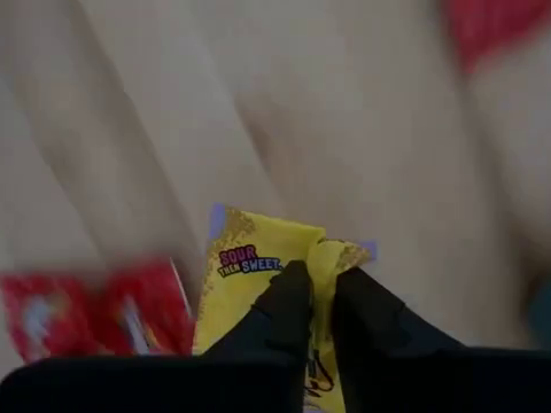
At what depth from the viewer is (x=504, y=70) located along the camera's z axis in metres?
0.148

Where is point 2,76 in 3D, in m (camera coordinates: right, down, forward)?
(-0.121, -0.058, 0.165)

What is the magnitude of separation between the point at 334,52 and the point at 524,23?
7.3 centimetres

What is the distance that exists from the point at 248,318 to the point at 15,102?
16.3 centimetres

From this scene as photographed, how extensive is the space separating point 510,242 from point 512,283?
0.064 feet

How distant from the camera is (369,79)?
0.153 m

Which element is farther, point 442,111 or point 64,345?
point 64,345

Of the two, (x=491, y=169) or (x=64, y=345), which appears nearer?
(x=491, y=169)

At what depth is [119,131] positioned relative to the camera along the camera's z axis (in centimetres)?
16.5

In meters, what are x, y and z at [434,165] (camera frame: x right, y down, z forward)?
(0.067, -0.017, 0.158)

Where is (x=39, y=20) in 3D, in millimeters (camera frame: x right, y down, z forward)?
(-101, -80, 159)

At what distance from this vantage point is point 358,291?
0.080m

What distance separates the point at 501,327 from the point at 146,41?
201 millimetres

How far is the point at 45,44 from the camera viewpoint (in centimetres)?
16.1

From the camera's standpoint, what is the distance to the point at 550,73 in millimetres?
147

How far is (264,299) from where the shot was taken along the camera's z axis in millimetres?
77

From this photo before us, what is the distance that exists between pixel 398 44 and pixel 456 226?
8.0 centimetres

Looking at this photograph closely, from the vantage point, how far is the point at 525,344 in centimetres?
17.1

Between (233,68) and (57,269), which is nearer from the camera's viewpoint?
(233,68)

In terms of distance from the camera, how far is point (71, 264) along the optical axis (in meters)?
0.180

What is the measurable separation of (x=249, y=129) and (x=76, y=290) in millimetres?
115
